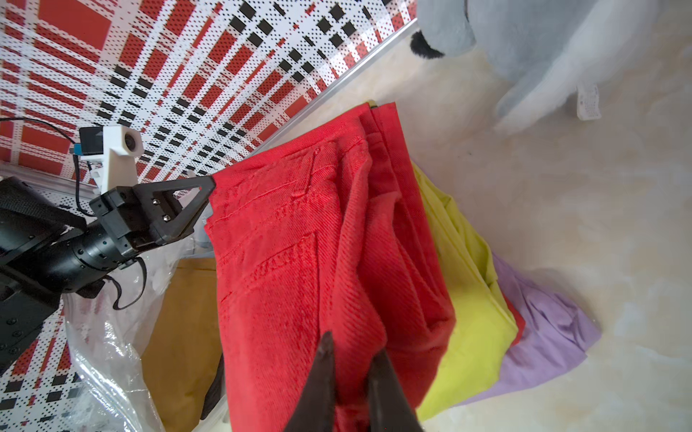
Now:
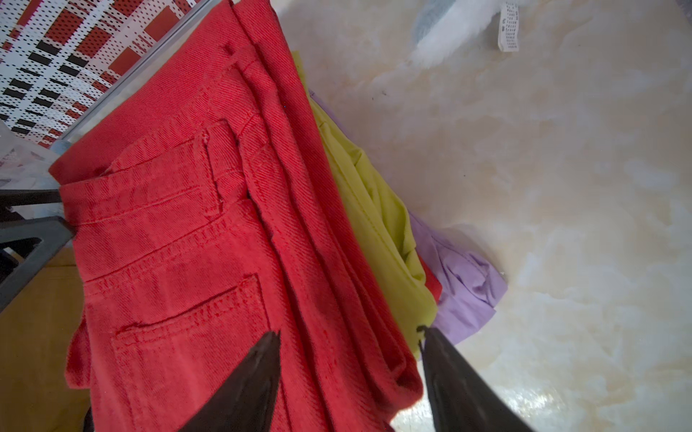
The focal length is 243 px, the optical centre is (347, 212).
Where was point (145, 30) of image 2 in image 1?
[284, 111]
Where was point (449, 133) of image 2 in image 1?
[532, 186]
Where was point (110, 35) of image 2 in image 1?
[263, 115]
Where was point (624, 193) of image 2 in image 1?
out of view
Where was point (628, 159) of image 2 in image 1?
out of view
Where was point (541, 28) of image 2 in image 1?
[625, 99]
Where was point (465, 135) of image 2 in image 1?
[549, 189]
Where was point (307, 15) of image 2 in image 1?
[405, 97]
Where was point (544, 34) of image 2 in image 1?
[628, 103]
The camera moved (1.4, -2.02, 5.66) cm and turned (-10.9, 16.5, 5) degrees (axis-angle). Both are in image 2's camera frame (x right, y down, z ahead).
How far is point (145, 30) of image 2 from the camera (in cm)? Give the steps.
Same point in image 1: (284, 111)
Lens distortion: small, but non-square pixels can throw off triangulation
Depth ≈ 41.4 cm
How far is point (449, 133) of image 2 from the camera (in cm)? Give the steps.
Same point in image 1: (532, 186)
Lens distortion: small
Without the rotation = (532, 186) rotated by (10.9, -16.5, -5) degrees = (440, 134)
Disparity in x = 440 - 449 = -9 px, too small to triangulate
Depth ≈ 20.1 cm
